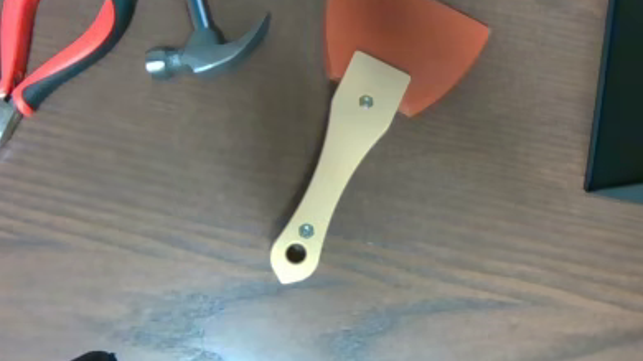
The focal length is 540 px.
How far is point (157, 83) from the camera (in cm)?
28.5
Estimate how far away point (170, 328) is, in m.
0.28
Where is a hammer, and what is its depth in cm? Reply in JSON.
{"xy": [208, 55], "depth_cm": 27.9}
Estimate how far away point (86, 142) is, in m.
0.28
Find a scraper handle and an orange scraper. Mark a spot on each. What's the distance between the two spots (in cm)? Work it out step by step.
Scraper handle: at (373, 86), depth ≈ 28.7 cm
Orange scraper: at (406, 45), depth ≈ 30.0 cm
Gap across the image ≈ 3.2 cm
Depth gap = 30.0 - 28.7 = 1.3 cm
Distance = √(gap across the image² + depth gap²) = √(3.2² + 1.3²) = 3.5 cm
